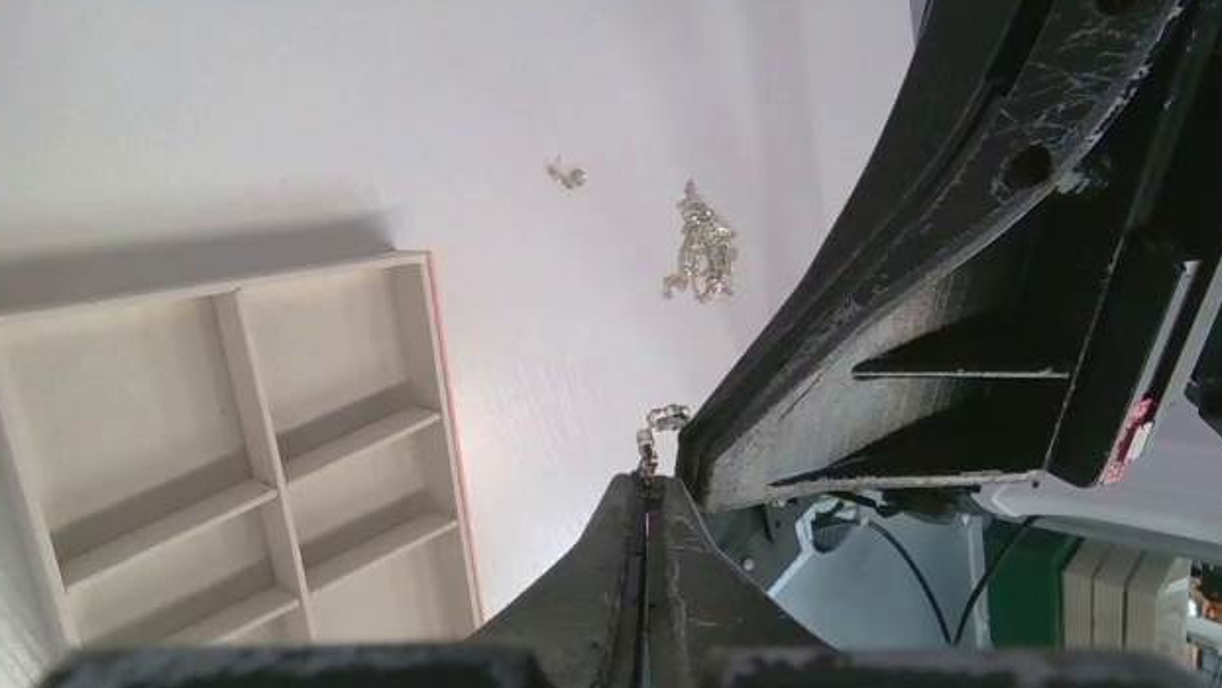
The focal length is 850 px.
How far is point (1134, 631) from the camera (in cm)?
94.7
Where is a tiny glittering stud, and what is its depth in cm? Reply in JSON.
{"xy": [706, 254], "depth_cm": 56.4}
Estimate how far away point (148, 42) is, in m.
0.31
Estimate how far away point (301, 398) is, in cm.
36.4
